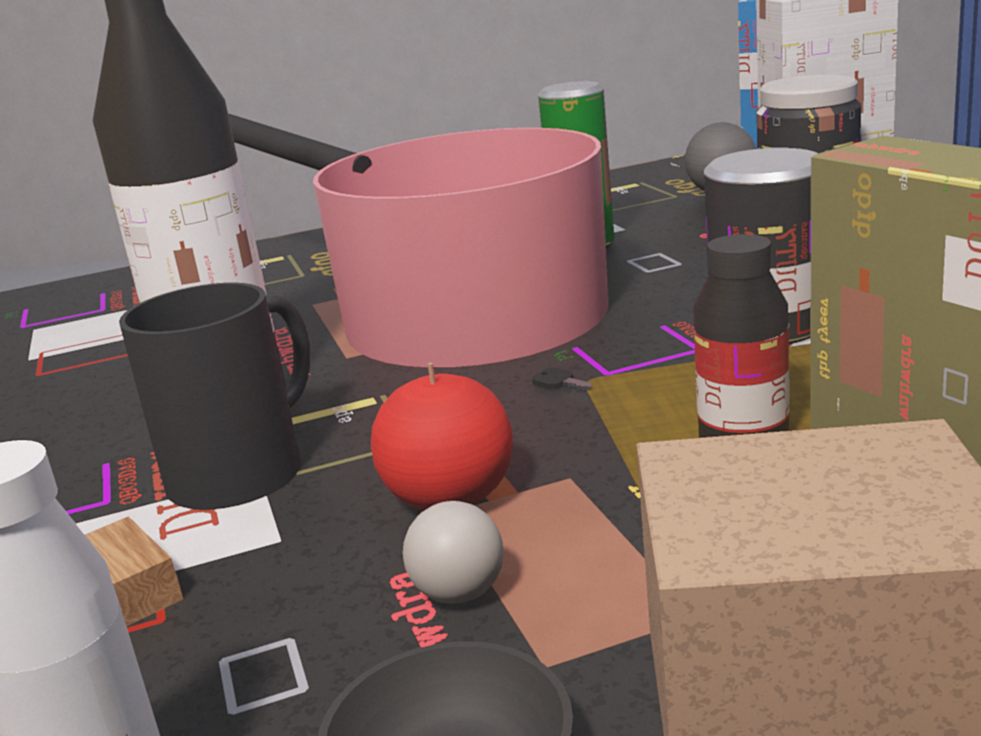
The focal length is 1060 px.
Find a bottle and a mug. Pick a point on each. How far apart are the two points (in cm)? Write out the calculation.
Bottle: at (741, 341), depth: about 51.0 cm
Mug: at (217, 391), depth: about 52.9 cm
Offset across the image: about 25.9 cm
Depth offset = 52.9 - 51.0 = 1.9 cm
Total distance = sqrt(offset across the image^2 + depth offset^2) = sqrt(25.9^2 + 1.9^2) = 26.0 cm
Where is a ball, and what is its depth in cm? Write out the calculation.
Location: (453, 552)
Edges: (453, 501), (453, 603)
Span in pixels = 603 - 501 = 102 px
Real span: about 4.2 cm
Distance = focal length * real span / span in pixels = 1060 * 4.2 / 102 = 43.6 cm
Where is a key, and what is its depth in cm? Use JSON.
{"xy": [558, 379], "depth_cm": 64.2}
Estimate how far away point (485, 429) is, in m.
0.495
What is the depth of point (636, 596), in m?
0.441
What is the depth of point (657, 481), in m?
0.358
